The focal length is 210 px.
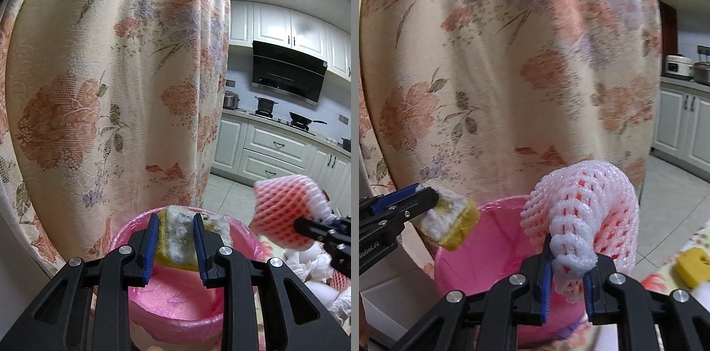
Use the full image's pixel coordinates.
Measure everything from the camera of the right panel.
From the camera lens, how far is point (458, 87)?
28.6 cm

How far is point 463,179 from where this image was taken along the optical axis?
34.2 centimetres

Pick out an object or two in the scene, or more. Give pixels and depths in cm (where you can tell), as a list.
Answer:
- pale tiled floor (679, 203): 117.3 cm
- pink-and-white foam fruit net (588, 210)
- notch (696, 267): 21.1 cm

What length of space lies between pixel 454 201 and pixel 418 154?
139 mm

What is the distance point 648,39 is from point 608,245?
1.703 ft

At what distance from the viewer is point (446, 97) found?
280 mm

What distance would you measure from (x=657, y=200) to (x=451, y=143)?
4.501 feet

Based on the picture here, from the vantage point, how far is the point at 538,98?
1.070 ft

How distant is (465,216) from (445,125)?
0.18 m

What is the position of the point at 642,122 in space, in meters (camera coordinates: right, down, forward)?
(0.275, -0.144, 0.476)

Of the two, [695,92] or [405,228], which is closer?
[405,228]

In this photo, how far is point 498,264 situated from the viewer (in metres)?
0.40

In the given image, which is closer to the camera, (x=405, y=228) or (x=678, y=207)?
(x=405, y=228)

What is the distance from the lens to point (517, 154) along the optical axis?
382mm

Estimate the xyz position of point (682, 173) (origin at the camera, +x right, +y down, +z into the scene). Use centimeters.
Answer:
(126.1, -3.6, 145.5)

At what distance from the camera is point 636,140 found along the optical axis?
0.49 m

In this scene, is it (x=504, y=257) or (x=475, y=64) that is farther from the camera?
(x=504, y=257)

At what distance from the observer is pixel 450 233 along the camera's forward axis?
0.16 meters
